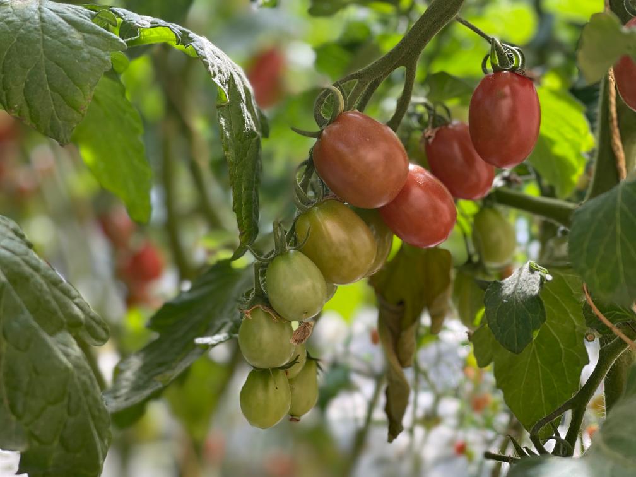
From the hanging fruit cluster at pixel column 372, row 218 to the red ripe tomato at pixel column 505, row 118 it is 0.07 meters.
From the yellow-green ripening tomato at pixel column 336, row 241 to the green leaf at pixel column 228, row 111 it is 0.07 meters.
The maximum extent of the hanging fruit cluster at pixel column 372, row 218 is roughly 0.19 meters.
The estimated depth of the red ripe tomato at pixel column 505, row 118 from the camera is 0.48 meters.
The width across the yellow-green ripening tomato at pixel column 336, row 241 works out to 0.03 meters.
